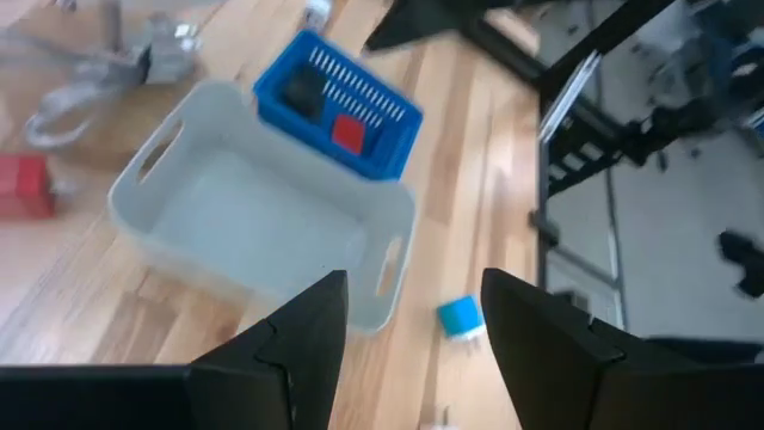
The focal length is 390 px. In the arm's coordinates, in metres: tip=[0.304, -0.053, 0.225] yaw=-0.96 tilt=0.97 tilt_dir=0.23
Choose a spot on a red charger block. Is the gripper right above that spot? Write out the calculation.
Red charger block: pixel (28, 198)
Going straight down, the gripper lands at: (247, 383)
Gap right in the picture ≈ -0.159 m
Gap up in the picture ≈ 0.093 m
Picture right, in the arm's axes = (cos(yaw), sin(yaw)) = (cos(-0.96), sin(-0.96)) = (0.574, -0.819)
Picture up, in the arm's axes = (-sin(yaw), cos(yaw)) = (0.819, 0.574)
Move = gap right × picture right + gap up × picture up = -0.159 × (0.574, -0.819) + 0.093 × (0.819, 0.574) = (-0.015, 0.184) m
New position = tip + move = (0.304, -0.053) + (-0.015, 0.184) = (0.289, 0.131) m
Length of the move = √((-0.015)² + 0.184²) = 0.185 m
Lined up (within 0.02 m)? 0.185 ≥ 0.02, so no
